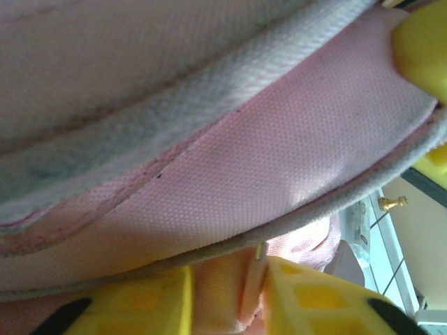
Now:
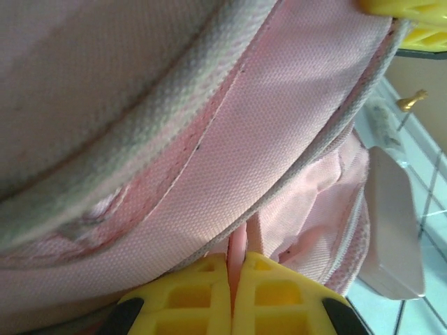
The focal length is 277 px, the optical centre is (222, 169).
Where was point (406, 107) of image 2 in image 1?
[386, 207]
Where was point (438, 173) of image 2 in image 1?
[393, 280]
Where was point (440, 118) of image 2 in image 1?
[412, 228]
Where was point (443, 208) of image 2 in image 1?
hidden
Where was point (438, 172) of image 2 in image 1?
[393, 279]
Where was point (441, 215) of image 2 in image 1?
hidden
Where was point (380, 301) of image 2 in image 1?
out of view
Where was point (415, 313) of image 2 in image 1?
out of view
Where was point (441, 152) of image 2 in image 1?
[402, 260]
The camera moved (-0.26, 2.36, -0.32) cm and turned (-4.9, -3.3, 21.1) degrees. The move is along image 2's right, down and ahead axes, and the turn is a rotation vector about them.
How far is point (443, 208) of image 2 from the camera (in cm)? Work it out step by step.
Match in image 1: hidden, so can't triangulate
Estimated depth ≈ 43.5 cm
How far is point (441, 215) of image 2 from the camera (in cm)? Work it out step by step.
Match in image 1: hidden, so can't triangulate
Estimated depth ≈ 41.8 cm
